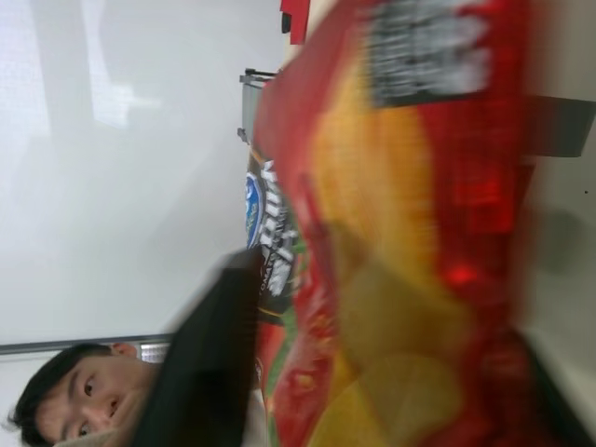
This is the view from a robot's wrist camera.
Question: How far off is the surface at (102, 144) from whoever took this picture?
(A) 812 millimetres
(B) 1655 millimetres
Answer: (A)

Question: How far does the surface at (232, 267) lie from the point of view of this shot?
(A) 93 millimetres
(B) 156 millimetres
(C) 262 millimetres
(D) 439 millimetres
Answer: (A)

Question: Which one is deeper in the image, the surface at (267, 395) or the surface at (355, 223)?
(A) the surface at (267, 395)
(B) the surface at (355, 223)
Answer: (A)

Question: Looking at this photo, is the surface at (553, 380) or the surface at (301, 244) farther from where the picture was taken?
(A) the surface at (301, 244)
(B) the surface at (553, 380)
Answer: (A)

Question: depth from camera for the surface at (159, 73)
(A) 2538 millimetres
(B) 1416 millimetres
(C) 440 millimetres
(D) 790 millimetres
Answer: (D)

